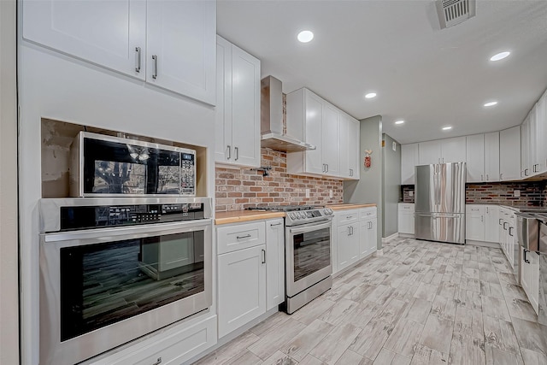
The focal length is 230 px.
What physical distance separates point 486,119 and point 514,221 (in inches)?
81.5

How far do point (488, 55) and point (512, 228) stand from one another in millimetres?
2472

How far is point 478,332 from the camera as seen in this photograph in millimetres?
1874

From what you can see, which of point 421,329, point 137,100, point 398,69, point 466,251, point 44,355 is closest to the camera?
point 44,355

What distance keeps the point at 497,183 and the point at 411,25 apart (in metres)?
5.17

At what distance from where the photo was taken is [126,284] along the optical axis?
1212 mm

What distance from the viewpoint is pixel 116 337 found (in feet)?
3.84

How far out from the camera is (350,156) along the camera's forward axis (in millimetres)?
4027

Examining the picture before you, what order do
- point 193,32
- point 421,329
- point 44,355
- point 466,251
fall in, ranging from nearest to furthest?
point 44,355 < point 193,32 < point 421,329 < point 466,251

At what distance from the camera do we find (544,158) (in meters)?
2.95

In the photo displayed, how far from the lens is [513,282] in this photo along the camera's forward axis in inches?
114

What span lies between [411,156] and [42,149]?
22.0ft

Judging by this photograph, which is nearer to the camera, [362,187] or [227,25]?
[227,25]

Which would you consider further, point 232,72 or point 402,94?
point 402,94

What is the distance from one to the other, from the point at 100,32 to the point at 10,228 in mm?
964

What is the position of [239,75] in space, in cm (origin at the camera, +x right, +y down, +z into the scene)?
(-32, -101, 220)

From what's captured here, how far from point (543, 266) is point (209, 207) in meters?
2.55

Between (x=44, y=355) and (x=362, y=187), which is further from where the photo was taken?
(x=362, y=187)

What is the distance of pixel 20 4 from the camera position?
3.13 ft

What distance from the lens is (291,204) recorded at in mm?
3256

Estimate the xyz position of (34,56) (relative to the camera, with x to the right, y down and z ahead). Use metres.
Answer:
(-1.01, -0.53, 0.98)

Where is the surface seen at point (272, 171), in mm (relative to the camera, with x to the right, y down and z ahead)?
(-17, -145, 3037)

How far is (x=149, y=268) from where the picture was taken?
1302mm
